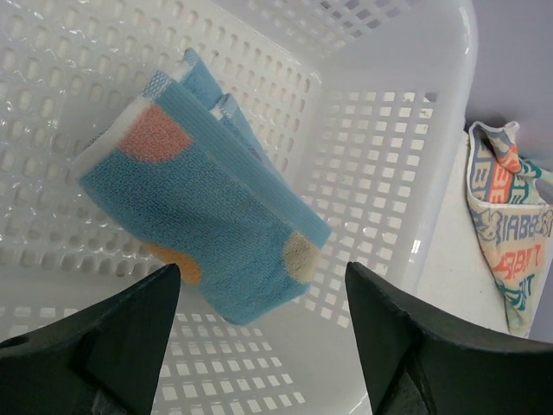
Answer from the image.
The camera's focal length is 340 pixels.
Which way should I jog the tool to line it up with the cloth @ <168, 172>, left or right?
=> left
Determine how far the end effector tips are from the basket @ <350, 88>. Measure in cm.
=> 16.3
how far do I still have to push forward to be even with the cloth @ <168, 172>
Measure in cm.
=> 2.8
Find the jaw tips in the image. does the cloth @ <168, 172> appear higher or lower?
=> higher
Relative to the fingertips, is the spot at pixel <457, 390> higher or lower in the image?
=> lower
